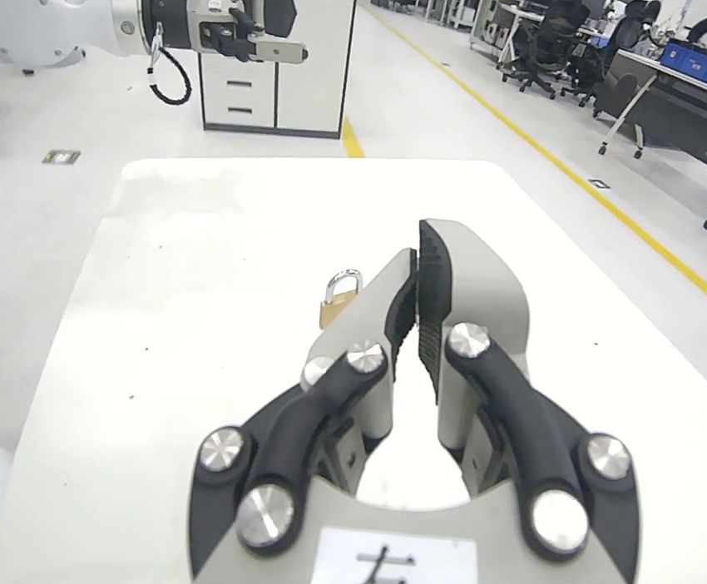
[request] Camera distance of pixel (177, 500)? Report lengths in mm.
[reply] I'd estimate 278 mm.
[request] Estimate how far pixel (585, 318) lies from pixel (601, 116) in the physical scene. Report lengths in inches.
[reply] Estimated: 172.8 in.
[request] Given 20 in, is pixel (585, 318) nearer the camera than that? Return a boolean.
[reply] True
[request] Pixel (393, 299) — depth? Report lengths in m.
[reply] Its depth is about 0.106 m.
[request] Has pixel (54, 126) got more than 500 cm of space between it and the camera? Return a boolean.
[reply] False
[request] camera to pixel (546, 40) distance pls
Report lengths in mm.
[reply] Approximately 3658 mm.
